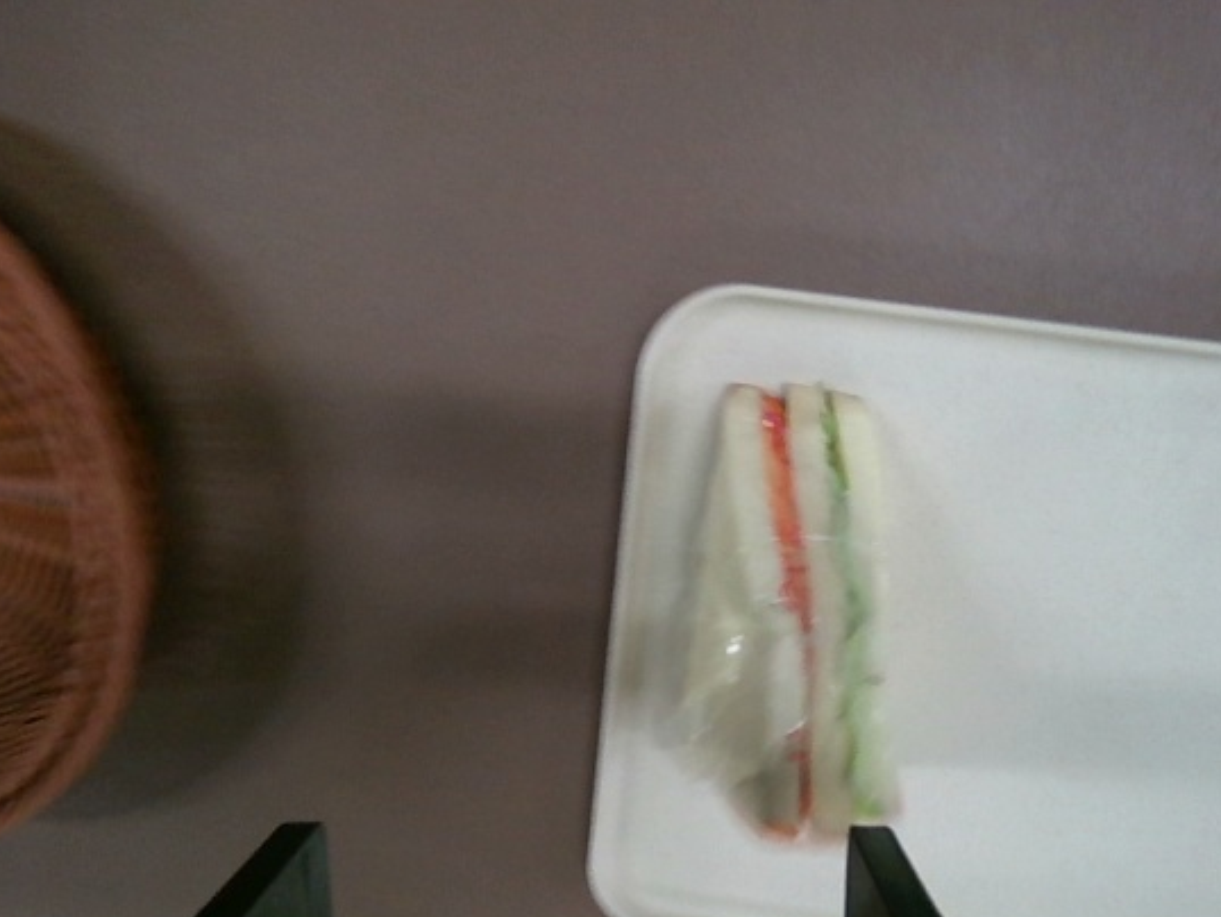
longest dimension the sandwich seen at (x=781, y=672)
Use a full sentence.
From one end to the other, the sandwich seen at (x=781, y=672) is roughly 0.144 m.
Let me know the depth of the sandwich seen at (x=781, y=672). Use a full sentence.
Along the camera's viewing axis, the sandwich seen at (x=781, y=672) is 0.274 m out.
